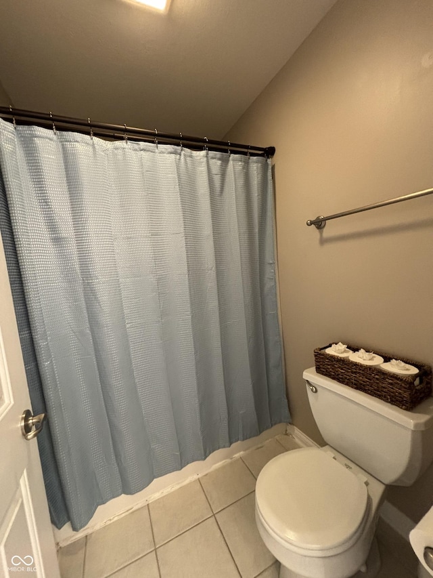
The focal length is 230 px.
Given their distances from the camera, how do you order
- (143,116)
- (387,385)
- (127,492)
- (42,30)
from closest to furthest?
(387,385) → (42,30) → (127,492) → (143,116)

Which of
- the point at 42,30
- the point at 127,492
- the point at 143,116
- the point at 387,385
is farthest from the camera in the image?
the point at 143,116

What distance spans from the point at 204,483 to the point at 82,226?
1.57 meters

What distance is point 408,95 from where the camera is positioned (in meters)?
0.80

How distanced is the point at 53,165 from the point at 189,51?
2.83ft

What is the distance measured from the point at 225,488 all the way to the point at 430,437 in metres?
1.08

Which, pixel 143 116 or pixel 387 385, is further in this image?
pixel 143 116

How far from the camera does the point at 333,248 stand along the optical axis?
1129 millimetres

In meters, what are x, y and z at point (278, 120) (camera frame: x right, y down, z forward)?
(0.36, -0.97, 1.32)

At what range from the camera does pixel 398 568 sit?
92cm

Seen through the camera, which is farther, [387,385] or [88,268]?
[88,268]

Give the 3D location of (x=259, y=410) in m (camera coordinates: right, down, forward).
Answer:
(0.29, 0.81, 1.52)

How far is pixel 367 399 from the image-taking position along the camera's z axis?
850mm

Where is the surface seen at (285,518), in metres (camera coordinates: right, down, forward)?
(0.23, 0.76, 0.76)

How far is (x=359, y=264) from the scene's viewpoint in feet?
3.36

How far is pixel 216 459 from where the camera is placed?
57.2 inches

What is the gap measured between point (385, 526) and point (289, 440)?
0.60m

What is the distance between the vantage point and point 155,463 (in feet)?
4.10

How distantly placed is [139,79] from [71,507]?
2.16 meters

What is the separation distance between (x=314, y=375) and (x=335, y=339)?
0.25 metres

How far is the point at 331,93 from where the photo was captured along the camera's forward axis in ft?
3.38

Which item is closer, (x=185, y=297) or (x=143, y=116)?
(x=185, y=297)

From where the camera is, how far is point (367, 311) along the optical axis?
1.02m
